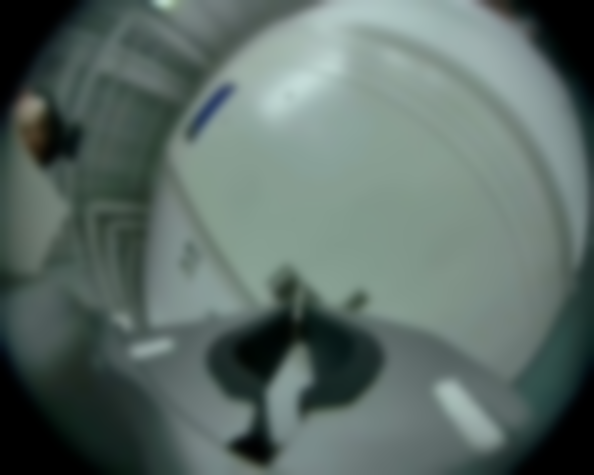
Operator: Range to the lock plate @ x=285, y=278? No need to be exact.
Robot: 28 centimeters
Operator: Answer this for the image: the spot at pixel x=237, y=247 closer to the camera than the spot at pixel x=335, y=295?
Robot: No
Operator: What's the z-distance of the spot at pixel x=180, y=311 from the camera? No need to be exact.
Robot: 64 centimeters
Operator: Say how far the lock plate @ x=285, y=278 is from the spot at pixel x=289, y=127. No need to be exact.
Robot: 34 centimeters
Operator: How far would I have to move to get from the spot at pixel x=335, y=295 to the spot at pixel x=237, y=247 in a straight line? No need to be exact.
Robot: 25 centimeters
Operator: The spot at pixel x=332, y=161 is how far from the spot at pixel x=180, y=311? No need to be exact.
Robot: 109 centimeters
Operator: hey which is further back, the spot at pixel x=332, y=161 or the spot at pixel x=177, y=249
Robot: The spot at pixel x=177, y=249
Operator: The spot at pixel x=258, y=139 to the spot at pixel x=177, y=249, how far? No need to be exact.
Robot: 64 centimeters
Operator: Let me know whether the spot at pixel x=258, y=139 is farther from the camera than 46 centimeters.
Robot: No
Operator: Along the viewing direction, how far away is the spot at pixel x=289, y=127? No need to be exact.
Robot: 28 centimeters
